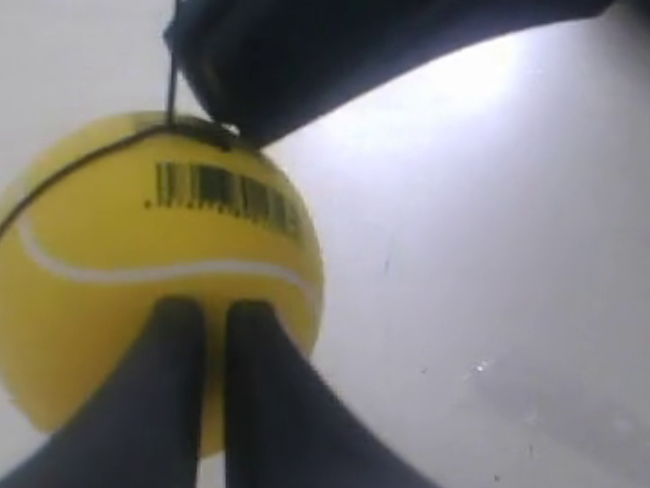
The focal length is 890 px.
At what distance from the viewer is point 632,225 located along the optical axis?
1.372 ft

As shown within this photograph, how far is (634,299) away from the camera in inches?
14.84

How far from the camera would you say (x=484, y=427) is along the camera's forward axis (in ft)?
1.029

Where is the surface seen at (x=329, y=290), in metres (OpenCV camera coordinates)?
(0.002, 0.018, 0.358)

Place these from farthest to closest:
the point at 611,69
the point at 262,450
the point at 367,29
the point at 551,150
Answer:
the point at 611,69
the point at 551,150
the point at 367,29
the point at 262,450

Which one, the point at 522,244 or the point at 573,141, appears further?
the point at 573,141

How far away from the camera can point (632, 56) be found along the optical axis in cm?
55.9

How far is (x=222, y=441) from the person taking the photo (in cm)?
12.1

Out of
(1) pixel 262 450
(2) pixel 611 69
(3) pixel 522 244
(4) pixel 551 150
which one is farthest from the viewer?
(2) pixel 611 69

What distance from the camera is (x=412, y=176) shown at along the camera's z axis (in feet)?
1.405

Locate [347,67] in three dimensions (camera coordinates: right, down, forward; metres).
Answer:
(0.004, -0.027, 0.135)

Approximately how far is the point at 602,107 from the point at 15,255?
43.5 cm

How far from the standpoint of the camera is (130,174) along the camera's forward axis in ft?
0.404

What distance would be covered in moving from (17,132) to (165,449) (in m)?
0.370

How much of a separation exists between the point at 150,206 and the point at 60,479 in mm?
55

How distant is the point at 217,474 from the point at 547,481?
0.342 ft

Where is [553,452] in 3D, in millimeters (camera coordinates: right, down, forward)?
(73, 67, 310)

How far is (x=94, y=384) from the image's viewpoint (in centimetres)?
12.3

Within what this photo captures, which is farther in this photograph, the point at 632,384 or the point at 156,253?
the point at 632,384

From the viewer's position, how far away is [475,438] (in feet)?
1.016

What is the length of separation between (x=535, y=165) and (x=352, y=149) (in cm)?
8.9

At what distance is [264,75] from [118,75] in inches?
14.31

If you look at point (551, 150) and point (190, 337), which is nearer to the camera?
point (190, 337)
